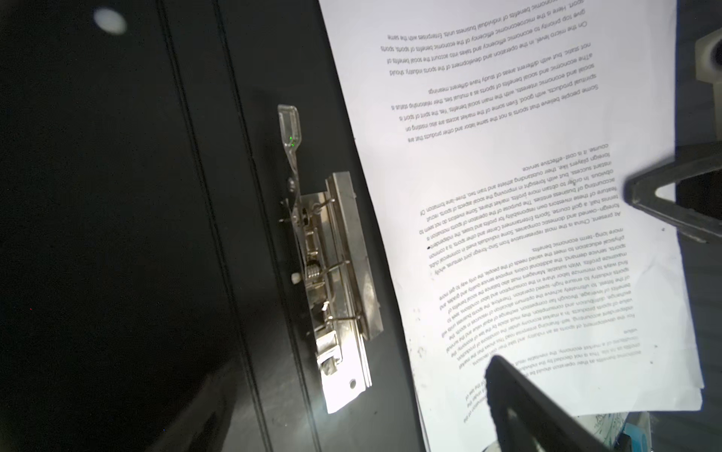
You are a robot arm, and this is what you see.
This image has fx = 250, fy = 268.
How far into the scene is the surface at [572, 244], counting from the camera (inches)? Just the number.

7.1

Please tell me the depth of the surface at [134, 145] as seen from the camera. [inches] Just the number.

3.4

depth from camera for the surface at [220, 84]
[inches] Just the number.

4.0

Estimate how far the surface at [70, 209] lies from the surface at [220, 84] in the physical scene. [inches] Just the number.

2.5

Which is closer to the camera if you compare the surface at [365, 150] and the surface at [70, 209]?

surface at [70, 209]

Is the surface at [346, 238] out past 10 in from the camera? Answer yes or no.

no

